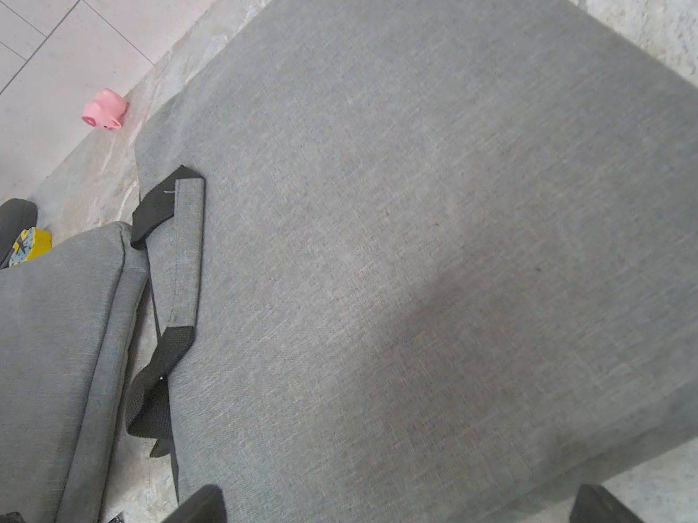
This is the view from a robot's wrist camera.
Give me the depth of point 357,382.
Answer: ~173 mm
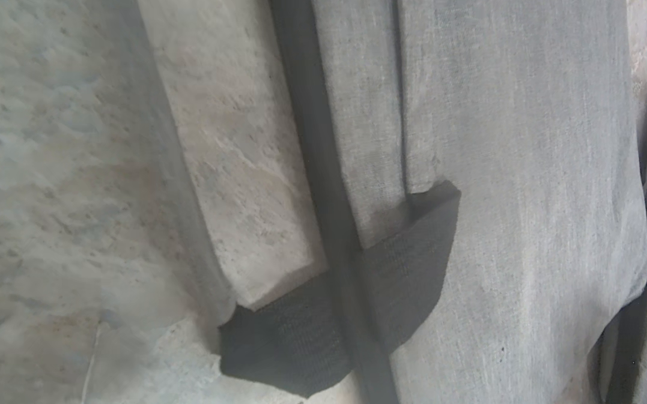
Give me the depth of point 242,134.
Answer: ~120 mm
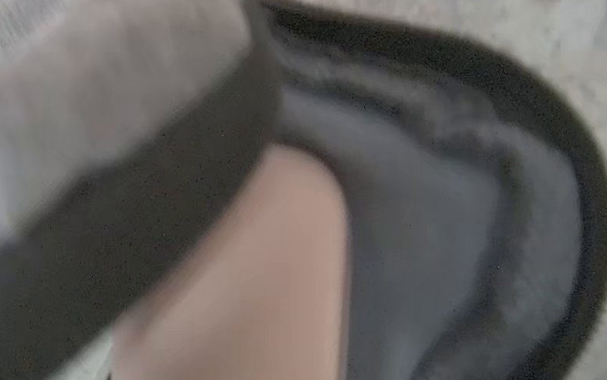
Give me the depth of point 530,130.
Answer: ~130 mm
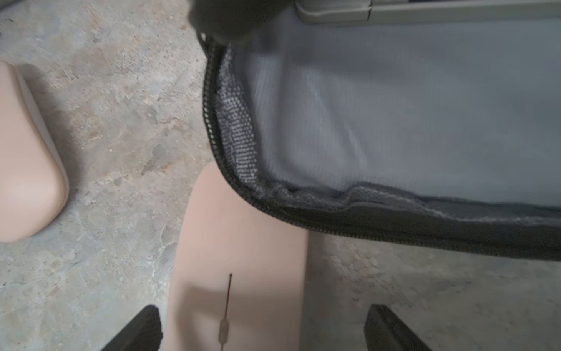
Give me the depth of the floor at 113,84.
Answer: ~155 mm
